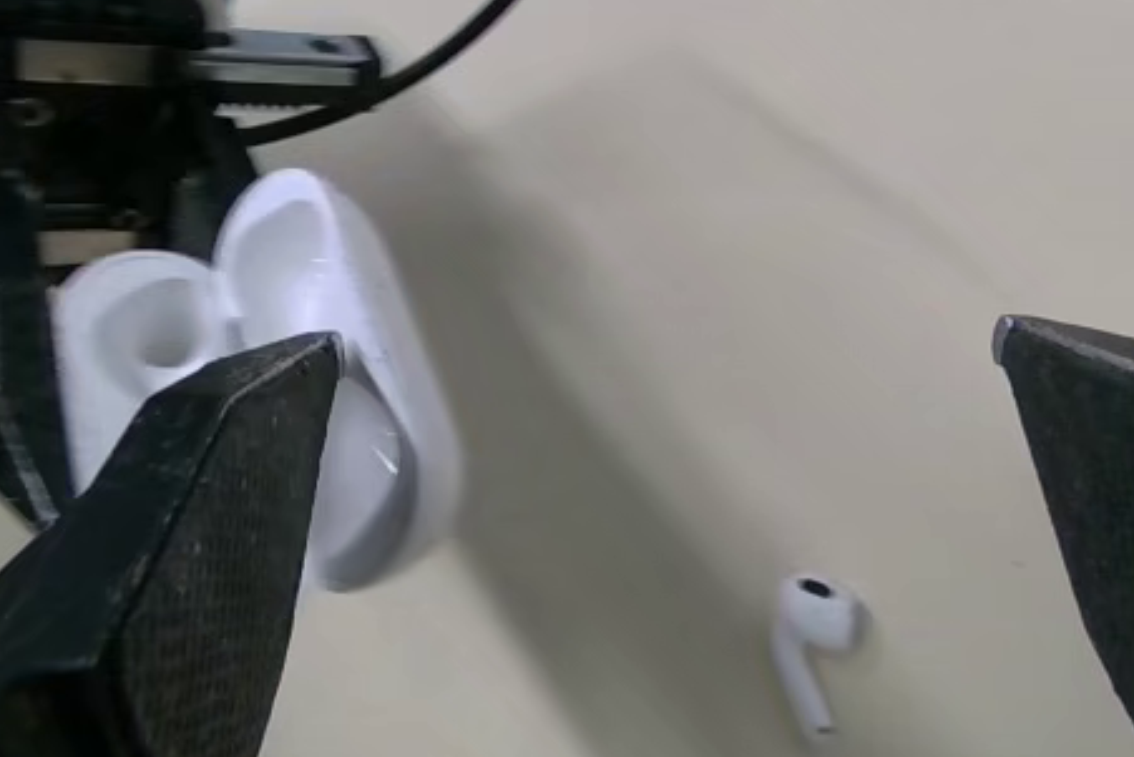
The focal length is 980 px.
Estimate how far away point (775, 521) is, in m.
0.21
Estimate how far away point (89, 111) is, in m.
0.16
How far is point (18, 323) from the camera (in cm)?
11.8
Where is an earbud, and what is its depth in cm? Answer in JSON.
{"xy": [820, 614], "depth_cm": 19.3}
